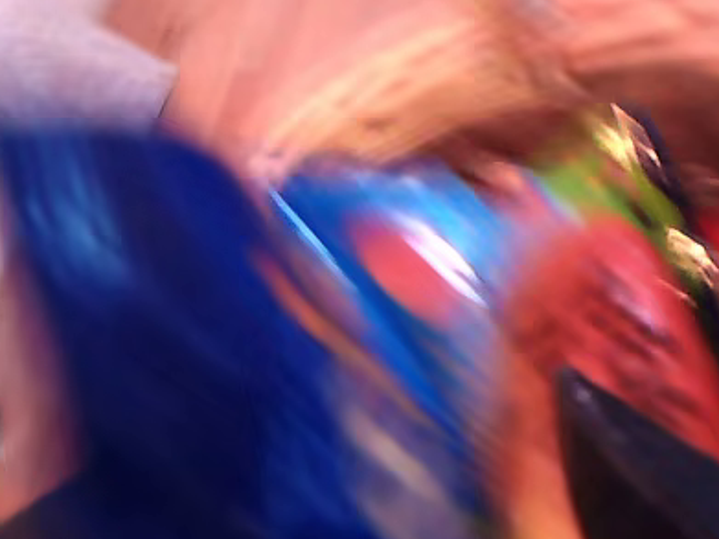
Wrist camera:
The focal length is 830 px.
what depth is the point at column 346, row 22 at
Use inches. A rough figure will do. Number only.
17
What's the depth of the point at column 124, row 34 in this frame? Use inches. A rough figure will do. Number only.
23
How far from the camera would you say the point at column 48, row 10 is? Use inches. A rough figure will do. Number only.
18
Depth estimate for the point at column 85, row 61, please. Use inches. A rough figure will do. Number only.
19
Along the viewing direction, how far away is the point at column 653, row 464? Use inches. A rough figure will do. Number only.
4
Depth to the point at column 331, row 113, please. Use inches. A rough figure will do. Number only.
9
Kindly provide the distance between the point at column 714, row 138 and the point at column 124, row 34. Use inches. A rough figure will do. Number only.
20
